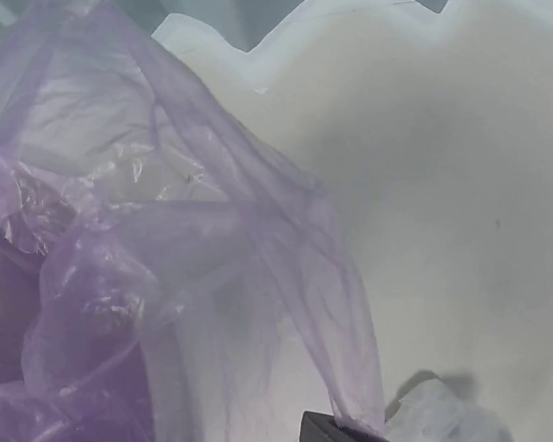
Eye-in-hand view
Measured from the camera, the spot at (256, 109) is 355 millimeters away.
From the viewpoint of this photo, the spot at (344, 129) is 335 millimeters away.
For the spot at (381, 409) versus the spot at (446, 147), the deeper object is the spot at (446, 147).
The distance from the spot at (344, 129) to the spot at (154, 18) is 249 millimeters.
